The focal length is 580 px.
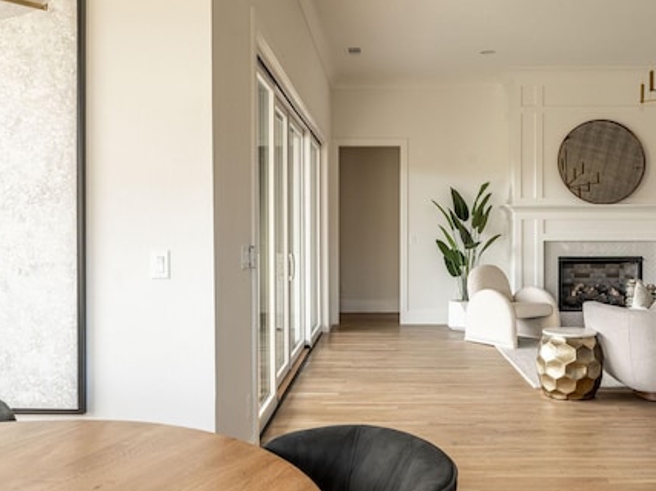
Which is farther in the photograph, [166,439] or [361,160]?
[361,160]

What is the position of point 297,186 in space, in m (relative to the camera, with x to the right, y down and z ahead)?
(-0.28, -0.55, 5.43)

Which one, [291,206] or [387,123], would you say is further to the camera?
[387,123]

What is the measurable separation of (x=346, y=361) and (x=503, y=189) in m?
3.28

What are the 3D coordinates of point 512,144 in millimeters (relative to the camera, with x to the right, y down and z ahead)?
(2173, -1185, 6580)

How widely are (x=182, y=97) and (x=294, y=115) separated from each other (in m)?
2.67

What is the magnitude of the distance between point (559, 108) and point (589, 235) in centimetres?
154

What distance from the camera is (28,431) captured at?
1390 mm

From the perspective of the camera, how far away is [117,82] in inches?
86.8

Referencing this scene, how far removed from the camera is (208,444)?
4.19ft

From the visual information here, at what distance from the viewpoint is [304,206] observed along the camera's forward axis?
5842mm

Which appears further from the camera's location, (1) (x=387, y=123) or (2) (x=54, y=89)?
(1) (x=387, y=123)

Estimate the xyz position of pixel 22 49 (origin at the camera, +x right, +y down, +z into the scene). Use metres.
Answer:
(-1.10, -0.71, 2.21)

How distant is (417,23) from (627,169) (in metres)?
3.14

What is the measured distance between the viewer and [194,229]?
219cm

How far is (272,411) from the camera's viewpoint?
143 inches

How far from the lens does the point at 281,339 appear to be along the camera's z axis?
13.9ft

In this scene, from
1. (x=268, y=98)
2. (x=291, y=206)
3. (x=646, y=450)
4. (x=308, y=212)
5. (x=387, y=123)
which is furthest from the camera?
(x=387, y=123)

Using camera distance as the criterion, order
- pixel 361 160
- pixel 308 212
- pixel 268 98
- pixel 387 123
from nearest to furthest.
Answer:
pixel 268 98, pixel 308 212, pixel 387 123, pixel 361 160

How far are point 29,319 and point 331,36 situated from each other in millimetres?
4195

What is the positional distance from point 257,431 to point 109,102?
5.37 feet

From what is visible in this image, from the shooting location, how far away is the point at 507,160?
6914mm

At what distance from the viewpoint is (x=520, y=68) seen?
6.46 m
